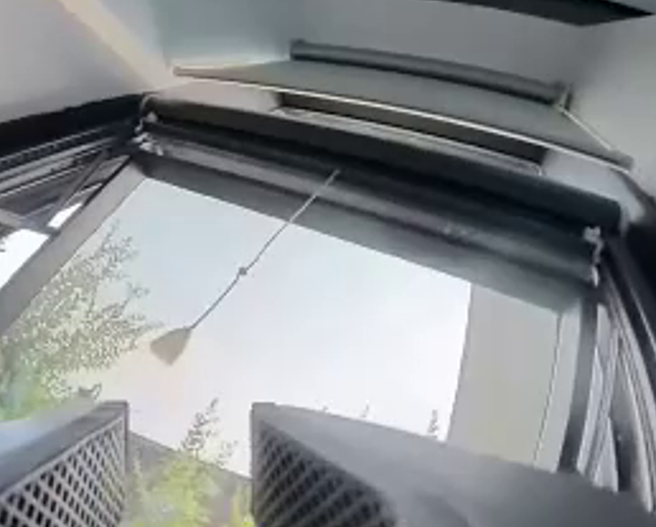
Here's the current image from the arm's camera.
Question: Need depth of pixel column 19, row 360 from the camera. A rough figure will do. Answer in a sentence.
Answer: The depth is 39 centimetres.

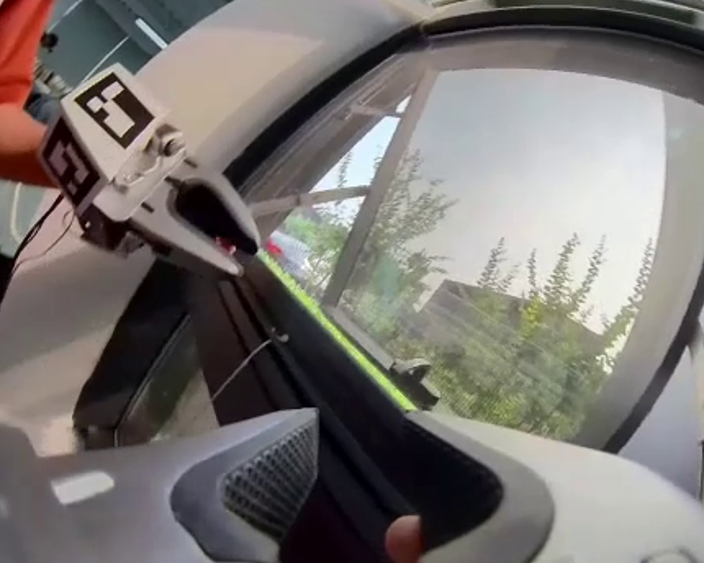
Question: Need depth of pixel column 130, row 274 from the camera. A rough figure will do. Answer in a sentence.
Answer: The depth is 38 centimetres.

